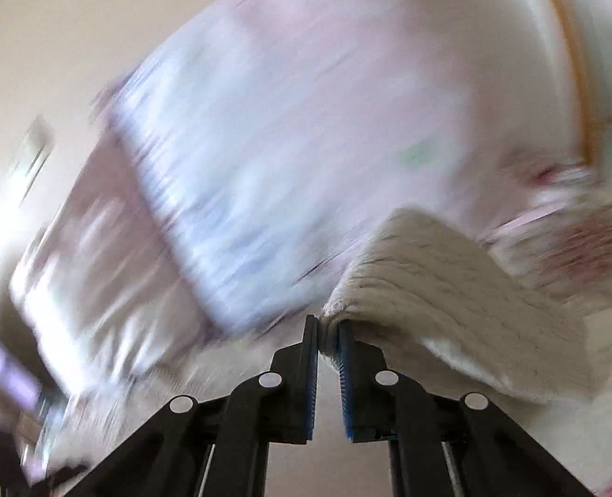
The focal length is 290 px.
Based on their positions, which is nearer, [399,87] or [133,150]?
[399,87]

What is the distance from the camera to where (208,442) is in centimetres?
6.2

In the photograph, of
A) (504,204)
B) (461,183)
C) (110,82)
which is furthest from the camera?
(110,82)

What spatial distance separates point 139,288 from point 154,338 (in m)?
0.072

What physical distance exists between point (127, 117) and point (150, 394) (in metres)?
0.395

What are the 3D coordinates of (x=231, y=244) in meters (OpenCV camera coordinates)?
(-0.081, -0.004, 0.305)

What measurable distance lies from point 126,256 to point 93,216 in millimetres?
78

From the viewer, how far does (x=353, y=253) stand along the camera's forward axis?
0.943 feet

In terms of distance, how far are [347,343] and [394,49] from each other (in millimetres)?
245

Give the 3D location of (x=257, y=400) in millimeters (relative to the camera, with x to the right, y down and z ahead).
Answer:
(-13, 39, 67)

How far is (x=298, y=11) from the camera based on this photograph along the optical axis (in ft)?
0.664

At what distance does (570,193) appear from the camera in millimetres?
235

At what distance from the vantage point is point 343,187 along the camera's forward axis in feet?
0.836

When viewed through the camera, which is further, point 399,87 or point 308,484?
point 399,87

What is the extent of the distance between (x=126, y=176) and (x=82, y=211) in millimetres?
86

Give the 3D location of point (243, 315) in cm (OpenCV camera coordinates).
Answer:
(-7.8, 8.3, 34.6)

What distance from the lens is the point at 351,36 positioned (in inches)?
8.03

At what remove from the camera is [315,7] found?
0.198m

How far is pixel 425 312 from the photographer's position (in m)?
0.110

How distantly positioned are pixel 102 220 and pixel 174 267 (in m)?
0.126

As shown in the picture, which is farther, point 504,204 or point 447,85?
point 504,204

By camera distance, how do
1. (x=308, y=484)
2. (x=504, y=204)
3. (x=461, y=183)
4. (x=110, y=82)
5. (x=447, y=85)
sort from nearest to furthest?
(x=308, y=484)
(x=447, y=85)
(x=461, y=183)
(x=504, y=204)
(x=110, y=82)

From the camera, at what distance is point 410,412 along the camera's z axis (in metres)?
0.059
